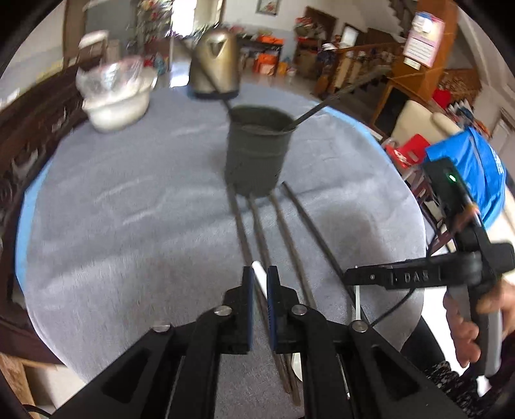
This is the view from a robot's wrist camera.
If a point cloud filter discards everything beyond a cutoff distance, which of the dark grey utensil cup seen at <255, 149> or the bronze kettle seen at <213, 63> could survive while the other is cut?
the dark grey utensil cup
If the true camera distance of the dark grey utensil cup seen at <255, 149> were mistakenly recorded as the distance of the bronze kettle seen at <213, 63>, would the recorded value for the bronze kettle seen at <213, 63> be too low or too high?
too low
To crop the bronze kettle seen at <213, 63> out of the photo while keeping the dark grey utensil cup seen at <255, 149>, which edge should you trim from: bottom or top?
top
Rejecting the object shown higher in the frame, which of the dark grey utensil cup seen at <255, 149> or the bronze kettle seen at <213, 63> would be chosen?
the dark grey utensil cup
